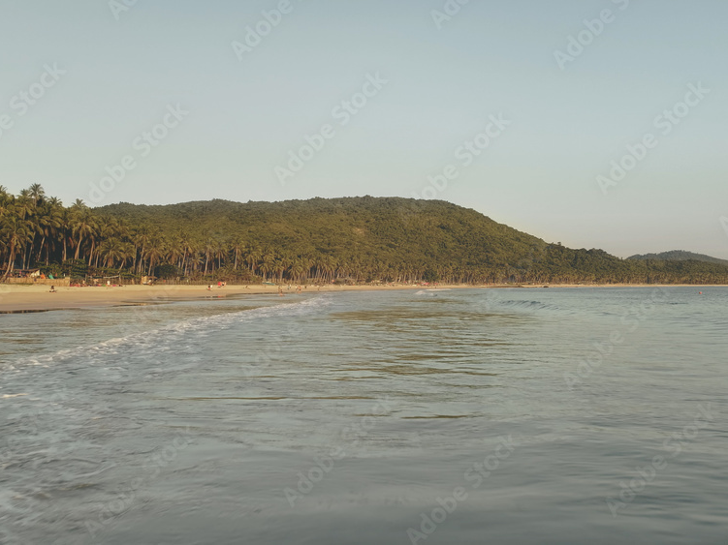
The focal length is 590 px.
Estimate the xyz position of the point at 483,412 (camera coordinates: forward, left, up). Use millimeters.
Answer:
(10376, -2131, -2511)

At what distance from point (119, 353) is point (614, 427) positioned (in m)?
15.7

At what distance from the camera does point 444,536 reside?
5232 mm

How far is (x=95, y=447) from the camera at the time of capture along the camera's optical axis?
8.17 metres

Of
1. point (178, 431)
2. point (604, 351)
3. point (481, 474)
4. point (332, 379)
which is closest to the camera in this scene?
point (481, 474)

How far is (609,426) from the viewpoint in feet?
30.6

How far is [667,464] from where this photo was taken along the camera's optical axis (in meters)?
7.31

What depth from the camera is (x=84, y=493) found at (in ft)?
20.7

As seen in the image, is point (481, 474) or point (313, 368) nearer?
point (481, 474)

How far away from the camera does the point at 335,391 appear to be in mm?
12524

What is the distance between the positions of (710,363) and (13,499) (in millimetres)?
17920

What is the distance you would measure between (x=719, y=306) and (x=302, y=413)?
75742 millimetres

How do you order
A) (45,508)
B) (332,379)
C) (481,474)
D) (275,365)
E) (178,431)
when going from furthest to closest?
(275,365) → (332,379) → (178,431) → (481,474) → (45,508)

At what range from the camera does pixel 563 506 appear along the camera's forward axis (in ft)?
19.3

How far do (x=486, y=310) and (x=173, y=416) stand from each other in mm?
48038

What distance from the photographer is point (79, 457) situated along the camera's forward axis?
7.70 meters

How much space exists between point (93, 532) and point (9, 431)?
483 cm

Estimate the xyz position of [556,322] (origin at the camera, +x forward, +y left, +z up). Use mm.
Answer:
(37626, -12550, -3293)

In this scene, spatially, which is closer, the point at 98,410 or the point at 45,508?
the point at 45,508

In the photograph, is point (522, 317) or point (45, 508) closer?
point (45, 508)

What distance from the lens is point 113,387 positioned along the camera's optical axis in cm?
1308

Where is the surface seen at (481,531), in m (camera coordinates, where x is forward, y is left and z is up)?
(5.32, -1.08, -2.38)

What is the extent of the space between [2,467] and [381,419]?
5.34 meters
